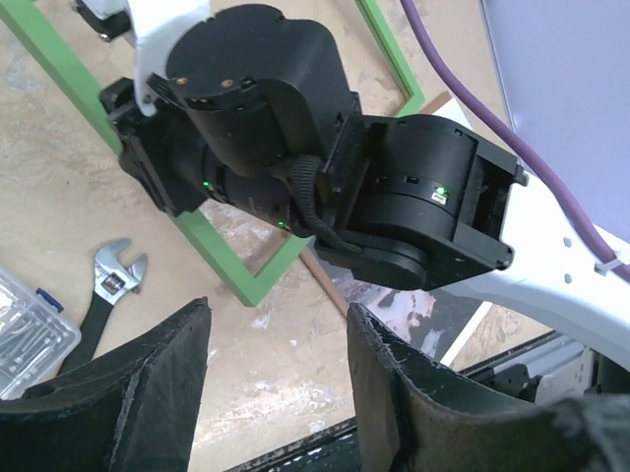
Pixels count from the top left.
Prompt: Need the camera-distance difference: point (51, 318) minus point (174, 450).
a. 15.0 cm b. 39.9 cm c. 24.4 cm d. 65.1 cm
Response: c.

Prompt: Need the camera-distance difference: point (285, 227) minus point (464, 273).
a. 6.3 cm b. 1.8 cm c. 3.4 cm d. 1.0 cm
Response: c.

Prompt: Need the camera-distance difference: point (121, 316) minus point (223, 111).
a. 11.1 cm b. 7.5 cm c. 24.1 cm d. 16.3 cm
Response: c.

Prompt: How far into the scene is point (412, 39), counting from the camera?
a. 69.3 cm b. 37.3 cm
Response: a.

Prompt: distance from point (285, 227) to point (223, 111)?
a. 5.1 cm b. 8.7 cm c. 25.7 cm d. 15.0 cm
Response: b.

